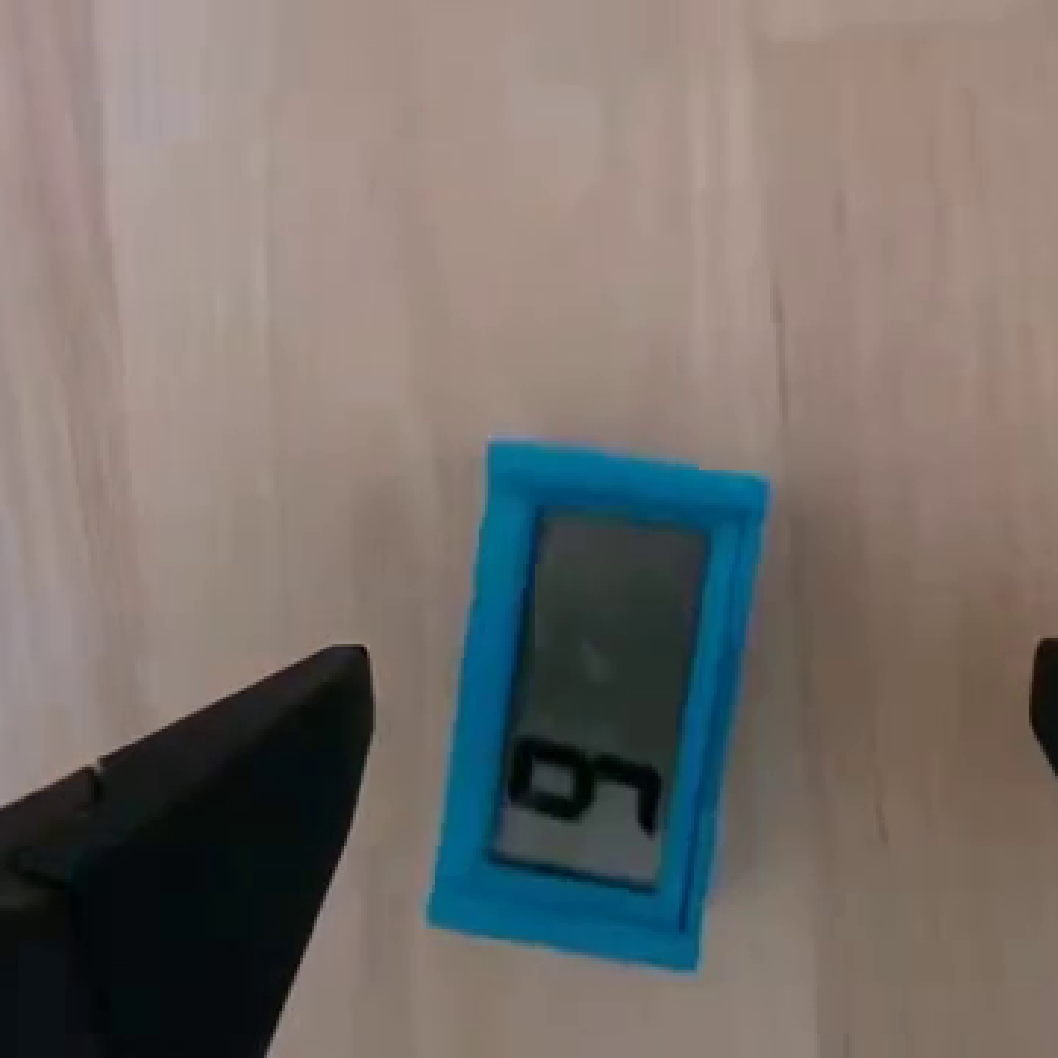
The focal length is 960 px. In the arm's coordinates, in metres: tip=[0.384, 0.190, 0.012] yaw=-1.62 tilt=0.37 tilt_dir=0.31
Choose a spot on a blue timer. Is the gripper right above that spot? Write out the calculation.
Blue timer: at (618, 539)
Going straight down, the gripper lands at: (721, 670)
Gap right in the image ≈ -0.014 m
Gap up in the image ≈ 0.016 m
Image right, in the arm's axes = (cos(yaw), sin(yaw)) = (cos(-1.62), sin(-1.62)) = (-0.049, -0.999)
Image up, in the arm's axes = (-sin(yaw), cos(yaw)) = (0.999, -0.049)
Move = gap right * image right + gap up * image up = -0.014 * (-0.049, -0.999) + 0.016 * (0.999, -0.049) = (0.017, 0.013) m
Goal = tip + move = (0.384, 0.190) + (0.017, 0.013) = (0.401, 0.203) m
Distance to move = sqrt(0.017^2 + 0.013^2) = 0.021 m
Lined up (within 0.02 m)? 0.021 >= 0.02, so no
